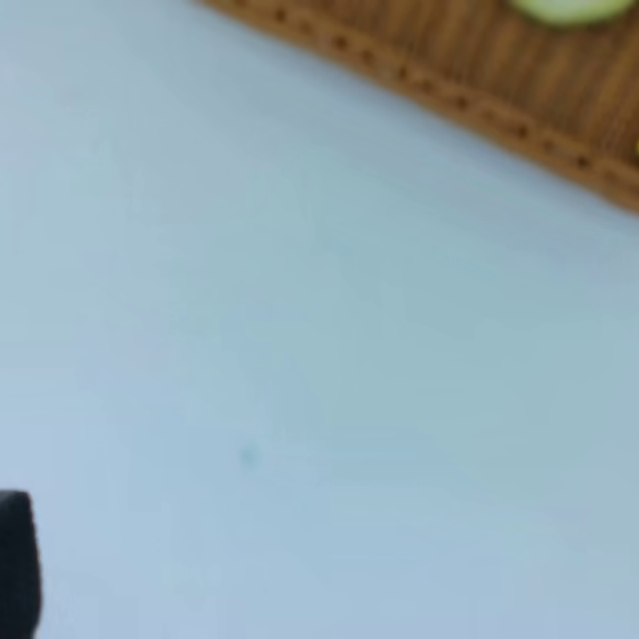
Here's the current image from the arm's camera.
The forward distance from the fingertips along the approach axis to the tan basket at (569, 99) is 25.9 cm.
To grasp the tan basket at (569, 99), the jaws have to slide right.
